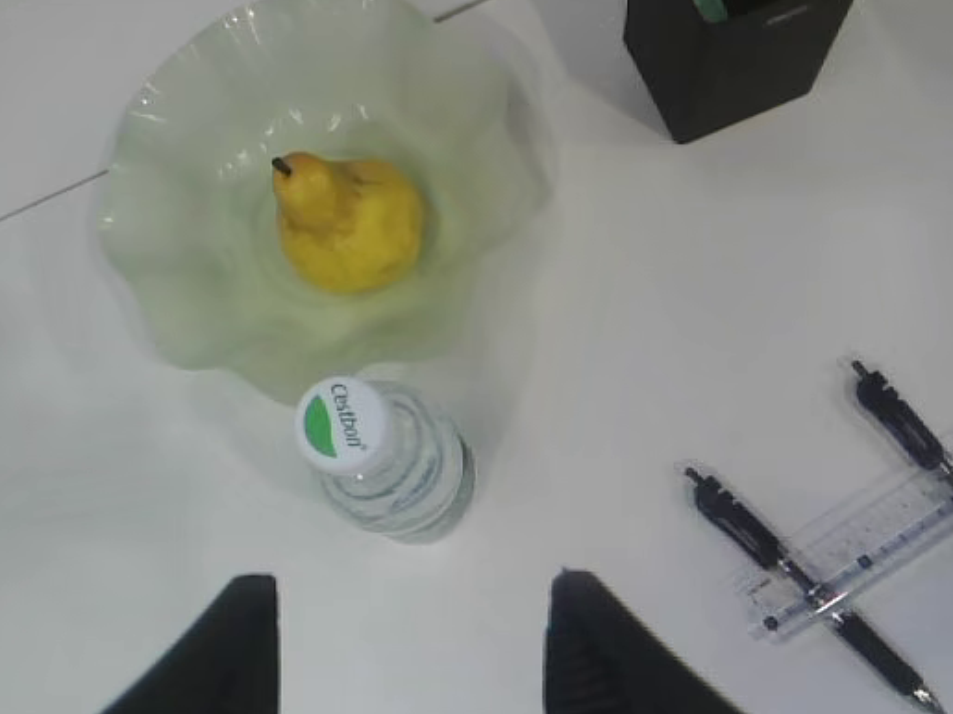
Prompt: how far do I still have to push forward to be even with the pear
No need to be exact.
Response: approximately 0.33m

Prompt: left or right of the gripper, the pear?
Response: left

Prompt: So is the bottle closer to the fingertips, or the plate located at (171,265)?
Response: the bottle

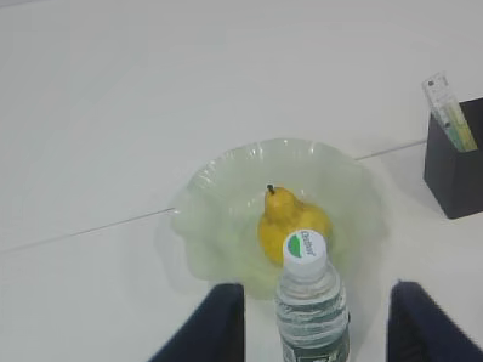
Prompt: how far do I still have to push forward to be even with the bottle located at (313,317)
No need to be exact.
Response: approximately 0.28m

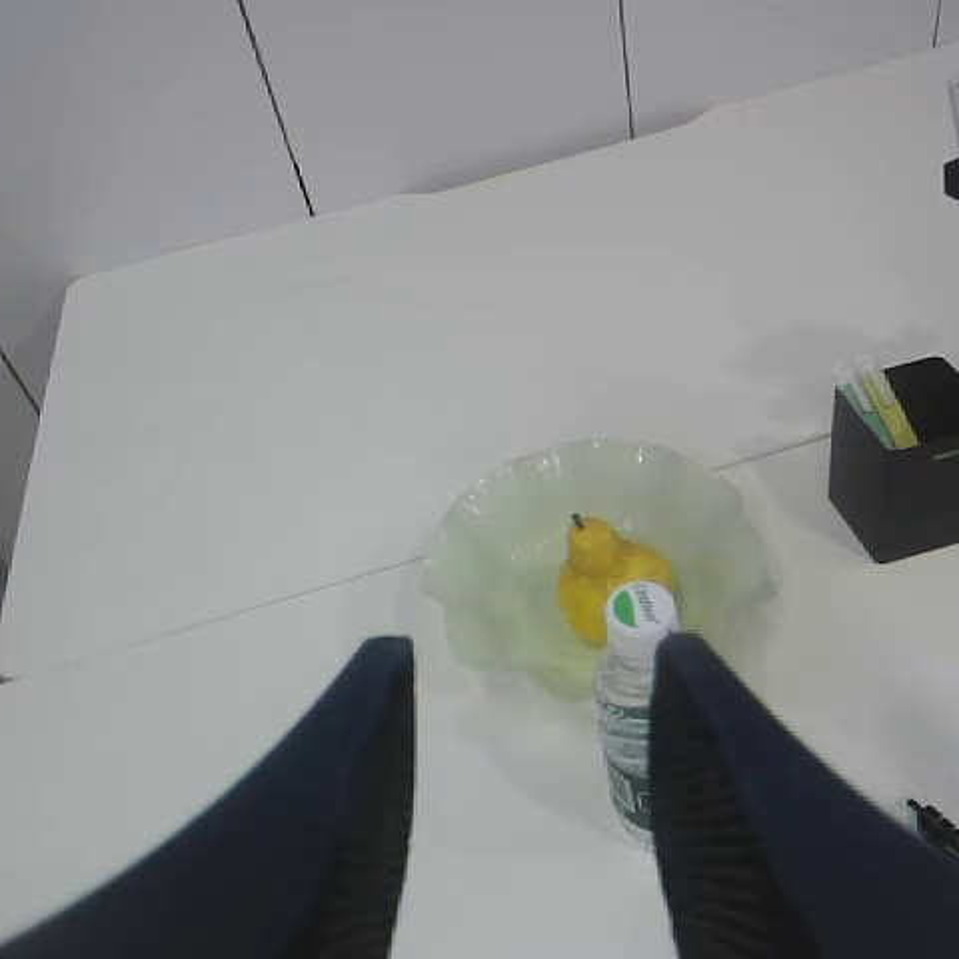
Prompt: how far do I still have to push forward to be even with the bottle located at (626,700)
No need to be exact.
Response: approximately 0.28m

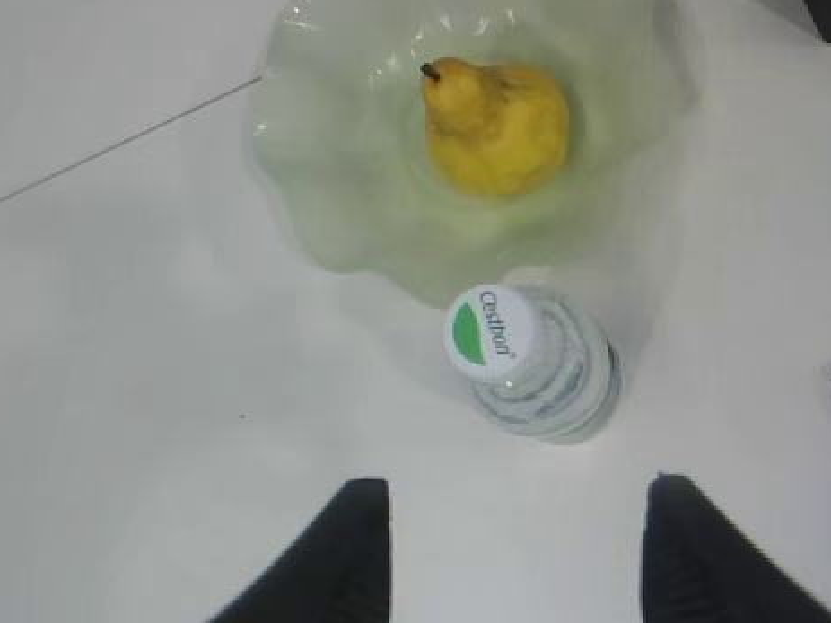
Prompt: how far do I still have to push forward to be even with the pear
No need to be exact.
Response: approximately 0.32m

